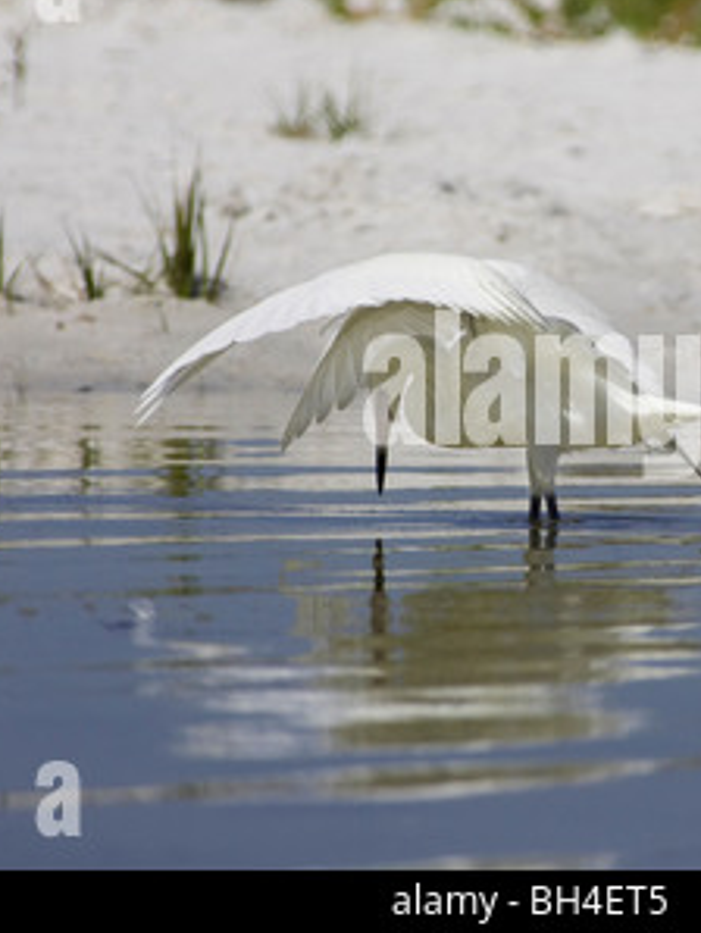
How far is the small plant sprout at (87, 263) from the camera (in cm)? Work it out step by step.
Endpoints: (79, 235), (97, 300)
Physical size ≈ 27.6 cm
Apparent size = sqrt((97 - 79)^2 + (300 - 235)^2) = 67 px
Focal length ≈ 2840 px
Distance = focal length * physical size / apparent size = 2840 * 27.6 / 67 = 1169.9 cm
